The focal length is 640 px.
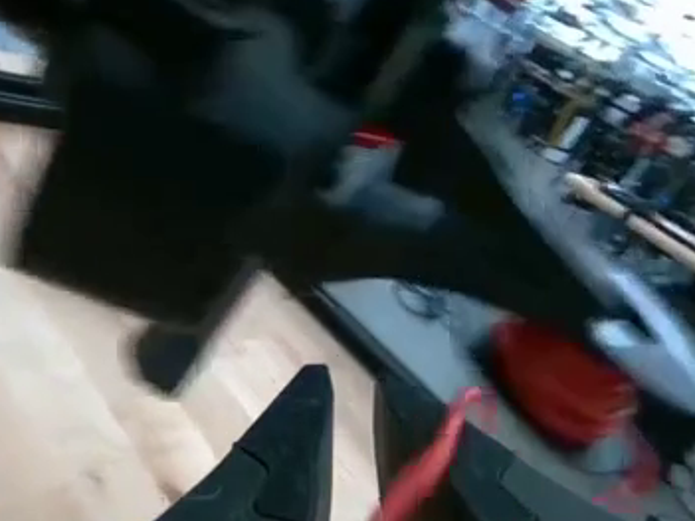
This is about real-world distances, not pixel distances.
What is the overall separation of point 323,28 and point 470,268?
66 mm

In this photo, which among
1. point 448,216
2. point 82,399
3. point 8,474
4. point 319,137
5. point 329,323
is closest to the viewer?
point 319,137

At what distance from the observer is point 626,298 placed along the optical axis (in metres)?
0.169

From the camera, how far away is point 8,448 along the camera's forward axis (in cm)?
28.8

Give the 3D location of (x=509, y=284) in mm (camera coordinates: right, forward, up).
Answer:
(39, 161, -6)

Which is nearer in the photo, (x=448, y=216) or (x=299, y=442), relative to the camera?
(x=299, y=442)

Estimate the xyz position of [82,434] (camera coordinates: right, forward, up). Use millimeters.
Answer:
(-138, 318, -90)

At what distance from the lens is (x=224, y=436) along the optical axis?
37.1 centimetres

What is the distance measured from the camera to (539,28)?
15.264 ft

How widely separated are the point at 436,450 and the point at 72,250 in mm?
71

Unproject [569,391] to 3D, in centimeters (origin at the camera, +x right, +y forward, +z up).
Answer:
(6.0, 18.0, -3.6)

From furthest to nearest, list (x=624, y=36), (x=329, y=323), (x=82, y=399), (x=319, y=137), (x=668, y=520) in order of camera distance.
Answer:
(x=624, y=36) → (x=668, y=520) → (x=329, y=323) → (x=82, y=399) → (x=319, y=137)

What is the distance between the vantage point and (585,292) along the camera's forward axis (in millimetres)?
161

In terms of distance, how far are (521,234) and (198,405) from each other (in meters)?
0.281

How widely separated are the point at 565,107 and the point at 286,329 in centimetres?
451.8

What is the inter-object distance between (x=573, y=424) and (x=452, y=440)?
0.384 ft

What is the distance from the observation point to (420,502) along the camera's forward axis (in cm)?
7.9

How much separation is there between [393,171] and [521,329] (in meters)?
0.064

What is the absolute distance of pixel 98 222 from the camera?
0.106 m

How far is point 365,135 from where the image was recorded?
0.480 ft

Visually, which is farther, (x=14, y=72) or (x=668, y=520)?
(x=668, y=520)

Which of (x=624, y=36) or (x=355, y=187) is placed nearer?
(x=355, y=187)

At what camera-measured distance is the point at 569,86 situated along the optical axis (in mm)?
4570
